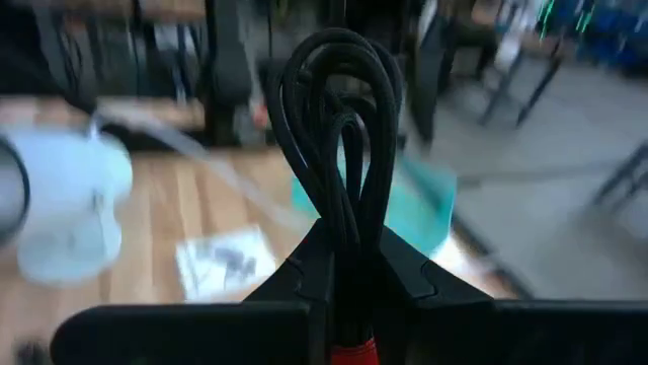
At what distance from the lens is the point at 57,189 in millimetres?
290

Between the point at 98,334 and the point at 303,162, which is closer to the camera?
the point at 98,334

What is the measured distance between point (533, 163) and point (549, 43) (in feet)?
3.533

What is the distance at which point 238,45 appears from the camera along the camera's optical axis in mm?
541

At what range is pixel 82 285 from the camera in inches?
14.56

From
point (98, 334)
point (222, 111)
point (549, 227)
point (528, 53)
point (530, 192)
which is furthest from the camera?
point (528, 53)

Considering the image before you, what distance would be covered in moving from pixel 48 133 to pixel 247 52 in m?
0.331

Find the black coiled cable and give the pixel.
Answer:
(339, 122)

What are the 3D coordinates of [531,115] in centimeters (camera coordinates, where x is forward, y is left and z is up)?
(375.0, -238.4, 75.7)

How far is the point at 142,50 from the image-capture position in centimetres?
219.7

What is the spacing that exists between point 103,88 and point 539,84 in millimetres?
3942

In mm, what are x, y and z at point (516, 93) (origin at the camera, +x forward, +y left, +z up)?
(3579, -2119, 954)

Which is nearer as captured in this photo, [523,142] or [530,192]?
[530,192]

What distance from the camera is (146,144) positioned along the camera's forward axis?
0.567 meters

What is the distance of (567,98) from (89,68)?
5.414 meters

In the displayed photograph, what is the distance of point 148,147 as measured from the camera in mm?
569

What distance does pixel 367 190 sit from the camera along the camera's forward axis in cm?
9.5

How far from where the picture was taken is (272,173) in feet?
1.979
